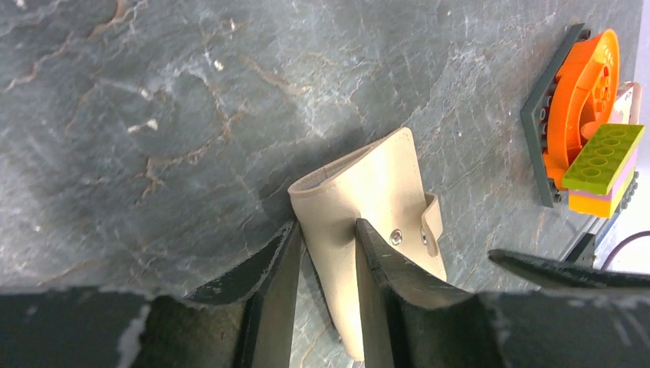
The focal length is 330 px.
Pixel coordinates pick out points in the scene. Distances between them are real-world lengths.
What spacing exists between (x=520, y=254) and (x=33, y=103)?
176mm

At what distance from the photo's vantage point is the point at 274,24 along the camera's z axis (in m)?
0.131

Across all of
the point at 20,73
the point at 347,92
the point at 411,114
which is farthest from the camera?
the point at 411,114

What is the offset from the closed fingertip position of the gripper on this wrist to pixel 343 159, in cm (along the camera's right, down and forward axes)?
(0.8, -3.0, 0.3)

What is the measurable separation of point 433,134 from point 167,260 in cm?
16.2

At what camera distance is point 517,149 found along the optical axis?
284 millimetres

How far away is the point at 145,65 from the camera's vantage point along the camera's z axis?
0.106 meters

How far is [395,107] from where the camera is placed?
0.596 feet

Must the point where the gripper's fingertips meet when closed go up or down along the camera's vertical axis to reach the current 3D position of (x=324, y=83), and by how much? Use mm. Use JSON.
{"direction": "up", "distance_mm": 65}

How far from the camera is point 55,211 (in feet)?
0.323

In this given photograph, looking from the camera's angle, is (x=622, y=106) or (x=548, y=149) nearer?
(x=548, y=149)

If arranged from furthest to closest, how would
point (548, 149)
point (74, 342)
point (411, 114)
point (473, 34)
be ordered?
point (548, 149), point (473, 34), point (411, 114), point (74, 342)

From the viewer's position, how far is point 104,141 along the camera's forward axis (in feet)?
0.338

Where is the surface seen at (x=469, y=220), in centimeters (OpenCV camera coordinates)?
(10.7, 2.7, 25.3)

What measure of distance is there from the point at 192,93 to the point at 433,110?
0.142 metres

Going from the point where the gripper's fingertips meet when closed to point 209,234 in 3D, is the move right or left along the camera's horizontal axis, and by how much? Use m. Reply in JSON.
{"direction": "left", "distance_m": 0.045}

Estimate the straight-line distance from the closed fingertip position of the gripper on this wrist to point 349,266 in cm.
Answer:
2.4

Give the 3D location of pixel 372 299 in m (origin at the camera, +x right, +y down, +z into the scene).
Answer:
(0.011, 0.030, 0.086)

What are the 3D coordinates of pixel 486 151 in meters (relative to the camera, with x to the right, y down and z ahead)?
(0.119, -0.026, 0.251)

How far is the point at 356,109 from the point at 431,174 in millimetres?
77

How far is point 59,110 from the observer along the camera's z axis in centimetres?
9.5

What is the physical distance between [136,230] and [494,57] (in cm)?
24.7

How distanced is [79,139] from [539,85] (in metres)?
0.325

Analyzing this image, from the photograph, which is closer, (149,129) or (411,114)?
(149,129)

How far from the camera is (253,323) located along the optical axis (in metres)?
0.060

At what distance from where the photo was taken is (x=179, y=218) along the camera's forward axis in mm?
121

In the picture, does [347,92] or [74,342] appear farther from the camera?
[347,92]
